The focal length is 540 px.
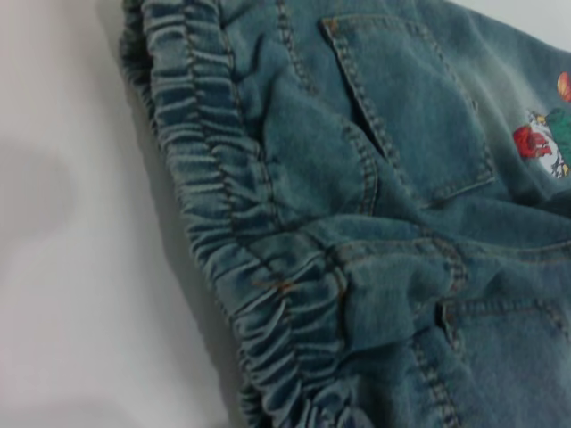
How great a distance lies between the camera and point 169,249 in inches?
10.44

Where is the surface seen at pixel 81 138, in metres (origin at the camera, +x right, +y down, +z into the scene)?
(-0.093, -0.038, 0.260)

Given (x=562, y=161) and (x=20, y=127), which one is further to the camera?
(x=562, y=161)

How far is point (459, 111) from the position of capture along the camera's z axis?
1.294ft

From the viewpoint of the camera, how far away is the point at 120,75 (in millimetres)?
285

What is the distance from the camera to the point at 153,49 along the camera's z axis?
0.280m

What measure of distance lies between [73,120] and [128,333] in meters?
0.104

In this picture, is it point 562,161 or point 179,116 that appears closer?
point 179,116

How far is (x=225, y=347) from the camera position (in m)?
0.265

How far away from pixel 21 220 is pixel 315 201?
0.144 m

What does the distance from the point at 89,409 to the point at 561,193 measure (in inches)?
15.29

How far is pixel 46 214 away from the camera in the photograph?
239 millimetres

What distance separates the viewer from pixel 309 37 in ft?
1.115

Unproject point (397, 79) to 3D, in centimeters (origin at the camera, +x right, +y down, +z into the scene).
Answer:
(8.1, -9.3, 36.9)

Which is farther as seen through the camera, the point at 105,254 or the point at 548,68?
the point at 548,68

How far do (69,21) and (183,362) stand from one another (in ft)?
0.591

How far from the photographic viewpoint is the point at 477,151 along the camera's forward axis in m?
0.395
